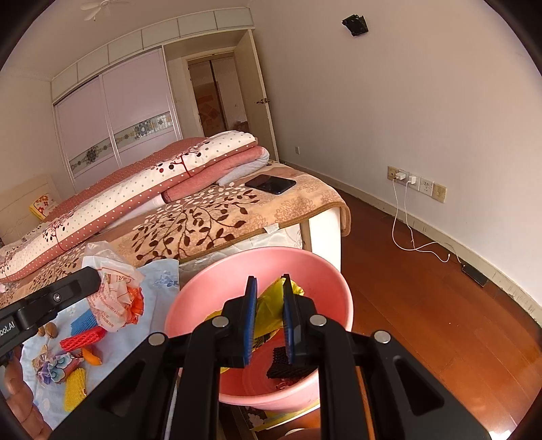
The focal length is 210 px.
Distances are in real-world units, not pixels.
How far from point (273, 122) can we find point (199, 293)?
2541 millimetres

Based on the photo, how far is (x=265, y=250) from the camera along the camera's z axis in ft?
0.999

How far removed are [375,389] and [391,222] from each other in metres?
1.289

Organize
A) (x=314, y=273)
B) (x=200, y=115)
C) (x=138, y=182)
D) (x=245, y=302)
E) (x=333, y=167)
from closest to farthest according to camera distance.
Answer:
(x=245, y=302) → (x=314, y=273) → (x=138, y=182) → (x=333, y=167) → (x=200, y=115)

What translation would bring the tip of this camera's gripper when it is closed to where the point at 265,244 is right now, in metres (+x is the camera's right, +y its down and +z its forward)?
(-0.009, -0.002, 0.377)

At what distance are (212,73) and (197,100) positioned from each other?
53.1cm

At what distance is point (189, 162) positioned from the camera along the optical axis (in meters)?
0.583

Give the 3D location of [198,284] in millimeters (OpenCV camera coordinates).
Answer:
(-101, 78, 280)

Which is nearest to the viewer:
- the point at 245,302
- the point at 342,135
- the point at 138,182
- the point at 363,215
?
the point at 245,302

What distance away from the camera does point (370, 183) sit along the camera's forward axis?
1.305 meters

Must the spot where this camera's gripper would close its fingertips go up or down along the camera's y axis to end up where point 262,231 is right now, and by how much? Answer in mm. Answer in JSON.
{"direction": "up", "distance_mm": 33}

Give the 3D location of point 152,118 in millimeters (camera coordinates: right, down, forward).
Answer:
(-1396, -1335, 1966)

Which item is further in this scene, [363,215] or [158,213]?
[363,215]

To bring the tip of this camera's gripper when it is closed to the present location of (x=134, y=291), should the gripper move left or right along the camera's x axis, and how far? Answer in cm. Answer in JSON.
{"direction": "left", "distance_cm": 10.2}

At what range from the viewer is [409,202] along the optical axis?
1.010 metres

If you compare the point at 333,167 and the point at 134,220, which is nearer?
the point at 134,220

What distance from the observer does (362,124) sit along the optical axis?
1.141m

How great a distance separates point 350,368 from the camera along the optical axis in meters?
0.052

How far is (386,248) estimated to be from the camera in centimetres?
95.1

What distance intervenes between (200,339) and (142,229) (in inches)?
21.62

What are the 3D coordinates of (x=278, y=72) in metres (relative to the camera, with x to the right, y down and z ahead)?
(0.100, -1.672, 1.750)

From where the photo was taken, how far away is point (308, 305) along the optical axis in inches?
3.58

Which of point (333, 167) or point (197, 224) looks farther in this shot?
point (333, 167)

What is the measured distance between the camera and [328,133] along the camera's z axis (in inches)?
60.43

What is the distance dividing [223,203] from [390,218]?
108.3 cm

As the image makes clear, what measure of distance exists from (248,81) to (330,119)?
1710mm

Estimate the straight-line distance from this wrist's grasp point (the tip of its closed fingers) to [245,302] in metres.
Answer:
0.039
